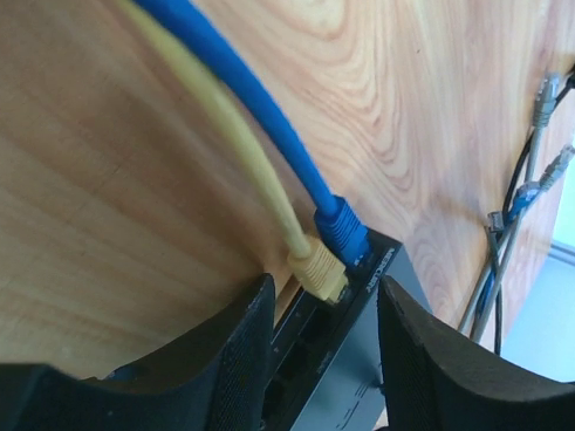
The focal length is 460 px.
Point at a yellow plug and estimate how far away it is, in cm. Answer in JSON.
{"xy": [321, 272], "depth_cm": 14.1}
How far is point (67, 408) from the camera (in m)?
0.038
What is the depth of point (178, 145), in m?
0.102
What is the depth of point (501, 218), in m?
0.393
